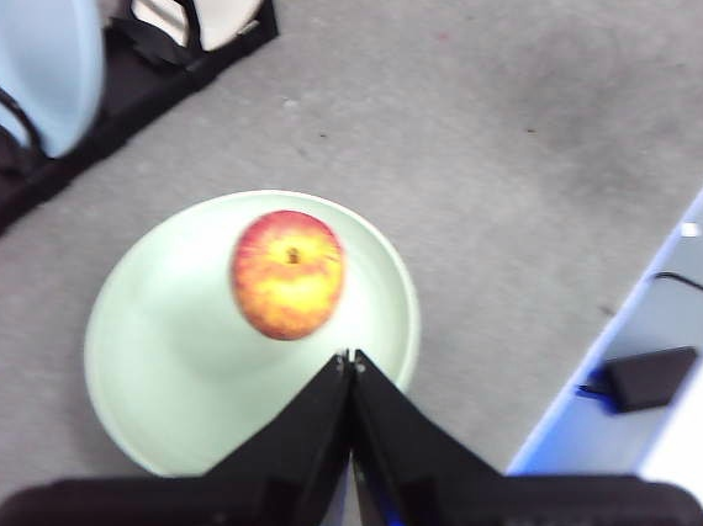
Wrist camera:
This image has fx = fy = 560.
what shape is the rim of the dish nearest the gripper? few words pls round, roughly circular
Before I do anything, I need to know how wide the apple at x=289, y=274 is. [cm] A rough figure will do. 7 cm.
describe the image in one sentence A gripper's dark fingers reach in over a pale green dish holding a red and yellow apple, with a black rack at the top left and a blue-lit edge with a black box at the right.
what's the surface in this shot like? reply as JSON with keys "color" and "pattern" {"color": "grey", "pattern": "mottled"}
